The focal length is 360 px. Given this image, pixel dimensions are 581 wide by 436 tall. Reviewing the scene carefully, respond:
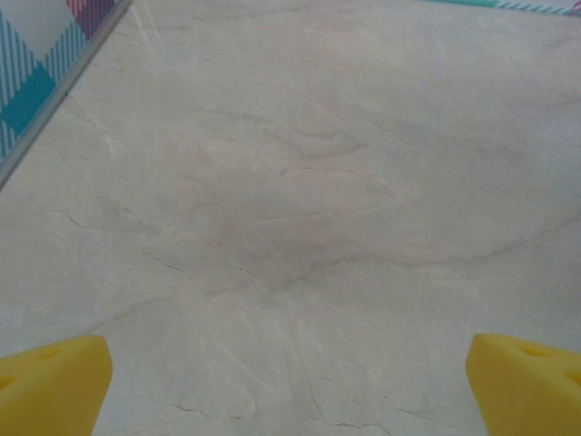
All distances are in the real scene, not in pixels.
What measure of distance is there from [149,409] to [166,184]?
0.604 ft

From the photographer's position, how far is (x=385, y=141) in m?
0.34

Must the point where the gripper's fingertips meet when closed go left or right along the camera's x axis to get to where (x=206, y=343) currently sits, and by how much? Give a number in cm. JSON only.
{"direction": "left", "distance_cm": 5.9}

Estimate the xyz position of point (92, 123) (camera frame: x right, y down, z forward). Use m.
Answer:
(-0.200, -0.098, 0.366)

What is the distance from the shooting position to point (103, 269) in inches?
11.54

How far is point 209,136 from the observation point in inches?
13.87

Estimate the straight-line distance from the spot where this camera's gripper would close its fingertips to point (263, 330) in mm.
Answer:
181

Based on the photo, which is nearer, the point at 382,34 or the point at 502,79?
the point at 502,79

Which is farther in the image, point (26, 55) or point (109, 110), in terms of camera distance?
point (26, 55)

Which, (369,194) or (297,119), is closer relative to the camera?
(369,194)

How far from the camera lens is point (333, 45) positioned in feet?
1.33

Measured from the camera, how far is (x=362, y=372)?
25.1 centimetres

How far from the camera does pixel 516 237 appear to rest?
11.50 inches

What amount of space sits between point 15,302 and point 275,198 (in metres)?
0.23

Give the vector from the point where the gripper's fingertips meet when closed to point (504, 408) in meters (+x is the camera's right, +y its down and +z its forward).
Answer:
(0.048, 0.007, -0.014)

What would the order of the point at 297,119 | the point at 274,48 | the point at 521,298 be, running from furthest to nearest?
the point at 274,48 → the point at 297,119 → the point at 521,298

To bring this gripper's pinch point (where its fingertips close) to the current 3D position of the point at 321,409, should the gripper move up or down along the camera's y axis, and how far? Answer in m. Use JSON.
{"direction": "down", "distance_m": 0.094}

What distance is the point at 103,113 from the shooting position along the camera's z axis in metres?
0.37

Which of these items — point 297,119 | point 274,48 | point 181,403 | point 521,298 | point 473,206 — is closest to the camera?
point 181,403

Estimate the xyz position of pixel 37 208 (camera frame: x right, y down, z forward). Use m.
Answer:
(-0.226, -0.010, 0.322)

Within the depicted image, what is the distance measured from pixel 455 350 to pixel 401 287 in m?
0.06

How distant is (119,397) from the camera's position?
249 millimetres

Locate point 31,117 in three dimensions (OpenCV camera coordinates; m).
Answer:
(-0.302, -0.121, 0.420)

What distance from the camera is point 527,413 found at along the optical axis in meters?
0.07

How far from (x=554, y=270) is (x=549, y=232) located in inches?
1.33

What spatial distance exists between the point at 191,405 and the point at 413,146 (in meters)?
0.29

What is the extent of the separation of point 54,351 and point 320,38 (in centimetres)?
42.1
